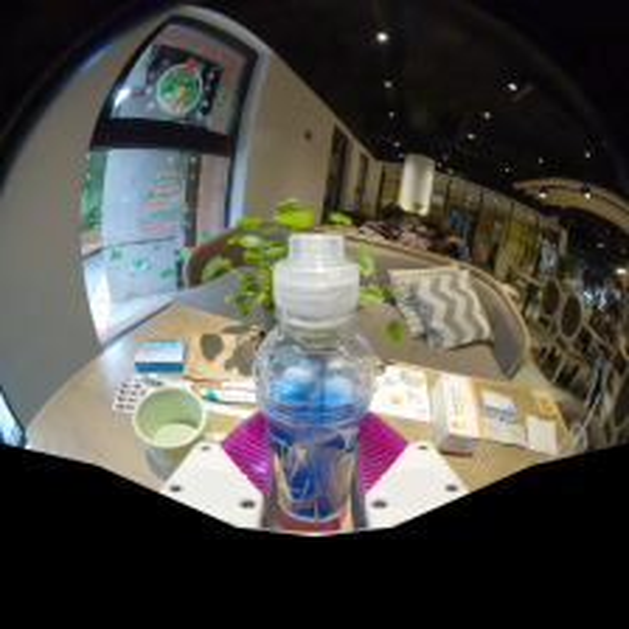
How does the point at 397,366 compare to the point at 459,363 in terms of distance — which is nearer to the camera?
the point at 397,366

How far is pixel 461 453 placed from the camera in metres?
0.304

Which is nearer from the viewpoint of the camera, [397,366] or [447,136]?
[397,366]

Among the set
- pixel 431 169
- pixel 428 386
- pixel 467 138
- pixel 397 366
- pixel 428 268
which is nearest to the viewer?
pixel 428 386

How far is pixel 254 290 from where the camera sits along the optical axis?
16.79 inches

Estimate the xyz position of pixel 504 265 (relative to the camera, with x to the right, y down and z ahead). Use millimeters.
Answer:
(2983, -758, 2971)

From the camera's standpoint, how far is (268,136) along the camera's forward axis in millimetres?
1616

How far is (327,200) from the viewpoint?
3764mm

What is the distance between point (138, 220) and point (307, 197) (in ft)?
7.164

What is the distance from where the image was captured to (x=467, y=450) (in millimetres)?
298

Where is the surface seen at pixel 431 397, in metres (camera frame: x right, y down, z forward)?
(0.229, 0.168, 0.431)

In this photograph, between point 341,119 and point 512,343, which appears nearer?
point 512,343

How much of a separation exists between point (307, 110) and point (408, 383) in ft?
9.394

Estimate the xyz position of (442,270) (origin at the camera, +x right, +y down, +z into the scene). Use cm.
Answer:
(67.4, -22.5, 117.6)

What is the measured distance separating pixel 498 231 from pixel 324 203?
4283 mm

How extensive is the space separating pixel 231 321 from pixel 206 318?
69mm

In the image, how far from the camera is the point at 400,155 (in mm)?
4622

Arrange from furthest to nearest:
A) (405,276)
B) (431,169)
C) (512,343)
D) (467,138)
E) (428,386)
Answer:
(431,169)
(467,138)
(405,276)
(512,343)
(428,386)

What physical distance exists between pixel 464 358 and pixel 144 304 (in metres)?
1.692

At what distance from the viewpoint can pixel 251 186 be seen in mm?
1660

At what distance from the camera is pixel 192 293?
111.3 cm

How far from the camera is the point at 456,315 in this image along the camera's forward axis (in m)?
1.051

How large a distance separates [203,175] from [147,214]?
1.713 ft
